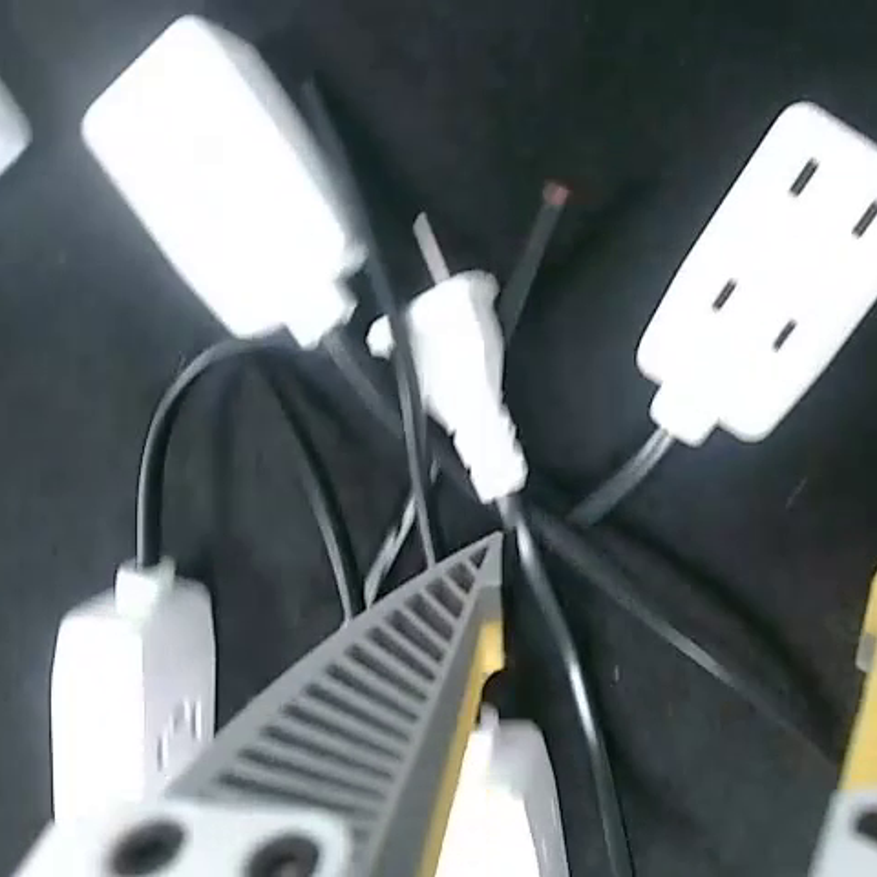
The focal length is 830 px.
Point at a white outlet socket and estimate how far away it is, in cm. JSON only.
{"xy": [784, 273], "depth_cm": 13.6}
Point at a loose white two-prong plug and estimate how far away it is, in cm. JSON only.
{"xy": [454, 366], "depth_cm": 15.0}
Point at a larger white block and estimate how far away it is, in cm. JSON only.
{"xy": [216, 174], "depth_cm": 14.5}
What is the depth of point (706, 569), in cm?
16.7
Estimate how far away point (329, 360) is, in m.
0.171
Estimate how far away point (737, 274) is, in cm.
13.7
